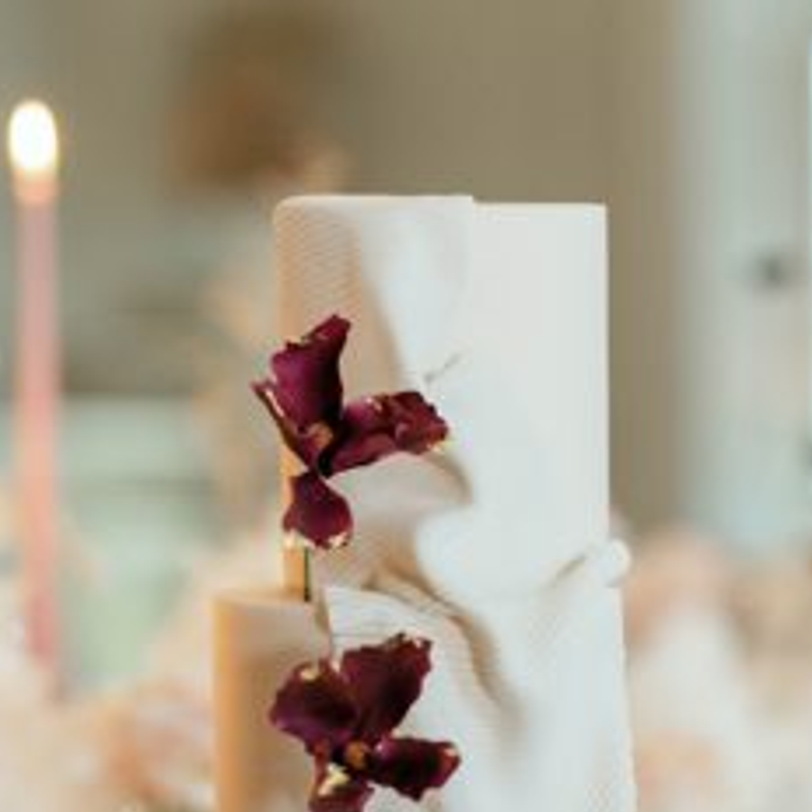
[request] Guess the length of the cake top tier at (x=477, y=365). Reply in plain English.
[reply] Best guess, 13 cm.
